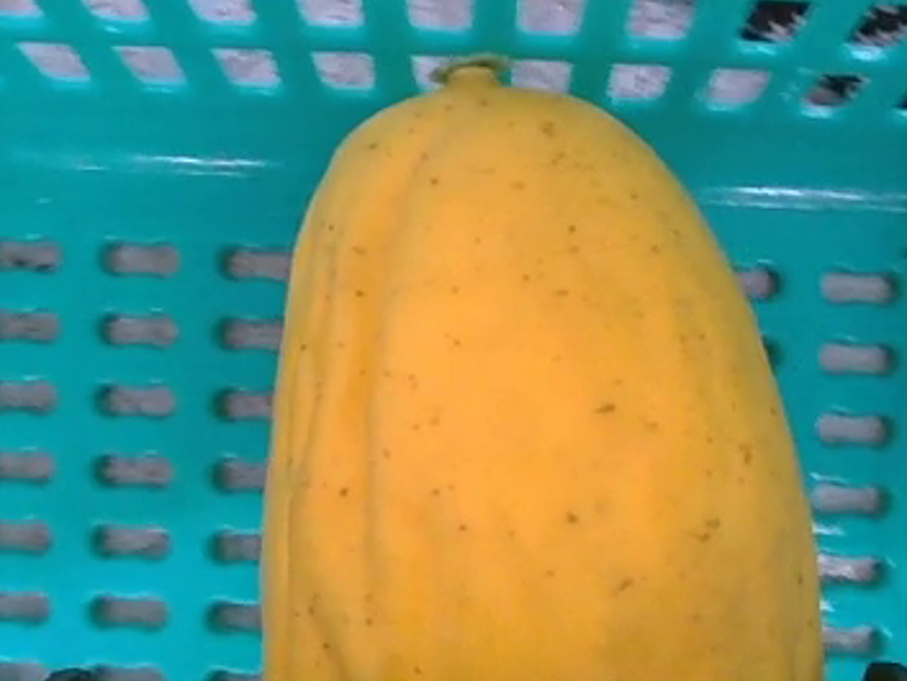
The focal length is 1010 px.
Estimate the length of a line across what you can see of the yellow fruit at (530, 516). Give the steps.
Real size: about 4.6 cm
Opposite edges: (265, 516), (810, 516)
Size in pixels = 810 - 265 = 545 px
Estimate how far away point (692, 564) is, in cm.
7.7
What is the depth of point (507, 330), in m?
0.079
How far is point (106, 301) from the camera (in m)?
0.128
